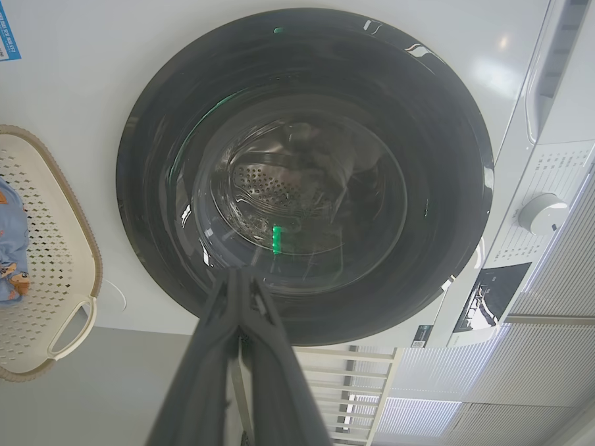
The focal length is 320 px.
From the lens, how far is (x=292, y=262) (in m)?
0.55

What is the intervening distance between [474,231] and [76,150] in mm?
527

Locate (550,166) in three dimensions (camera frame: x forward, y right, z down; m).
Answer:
(0.443, 0.312, -0.071)

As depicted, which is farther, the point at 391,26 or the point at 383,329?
the point at 383,329

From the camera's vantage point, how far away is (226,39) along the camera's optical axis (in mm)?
312

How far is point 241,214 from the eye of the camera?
0.53 metres

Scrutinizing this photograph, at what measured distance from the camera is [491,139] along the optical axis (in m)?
0.42

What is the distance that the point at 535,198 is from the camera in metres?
0.47

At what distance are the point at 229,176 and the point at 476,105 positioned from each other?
31.6cm

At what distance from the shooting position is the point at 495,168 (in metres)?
0.45

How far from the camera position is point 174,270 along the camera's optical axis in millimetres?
487

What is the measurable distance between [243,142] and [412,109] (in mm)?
206

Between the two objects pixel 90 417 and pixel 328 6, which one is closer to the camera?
pixel 328 6

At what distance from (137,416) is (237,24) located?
1.04m

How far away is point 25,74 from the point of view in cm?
33.5

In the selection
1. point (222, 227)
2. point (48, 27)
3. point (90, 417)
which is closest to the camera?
point (48, 27)

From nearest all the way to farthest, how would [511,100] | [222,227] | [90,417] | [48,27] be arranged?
[48,27] < [511,100] < [222,227] < [90,417]

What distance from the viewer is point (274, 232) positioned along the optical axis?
0.55 meters

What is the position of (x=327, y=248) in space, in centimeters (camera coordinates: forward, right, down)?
(54.6, 4.7, 4.1)

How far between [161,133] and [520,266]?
1.826 feet

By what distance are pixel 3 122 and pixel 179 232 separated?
275 mm

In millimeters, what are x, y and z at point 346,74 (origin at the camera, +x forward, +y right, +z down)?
(354, 51, -157)
